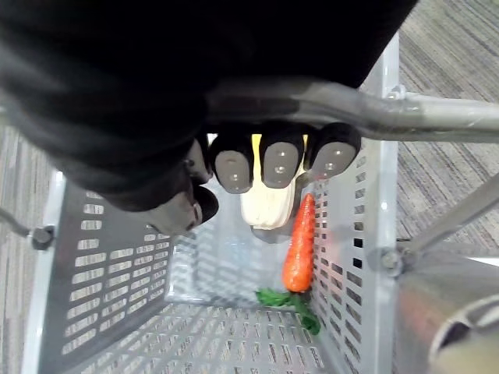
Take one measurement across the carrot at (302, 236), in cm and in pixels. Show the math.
Real span ≈ 14.4 cm
Opposite edges: (294, 292), (310, 193)
Apparent span = √((310 − 294)² + (292 − 193)²) = 100 px
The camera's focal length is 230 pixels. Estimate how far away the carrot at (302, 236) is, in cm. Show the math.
Depth = focal length × real span / apparent span = 230 × 14.4 / 100 = 33.1 cm
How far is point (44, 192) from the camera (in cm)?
58.4
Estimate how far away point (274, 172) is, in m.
0.094
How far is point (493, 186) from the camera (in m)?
0.078
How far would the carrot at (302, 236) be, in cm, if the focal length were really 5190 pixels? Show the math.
Depth = focal length × real span / apparent span = 5190 × 14.4 / 100 = 747.4 cm
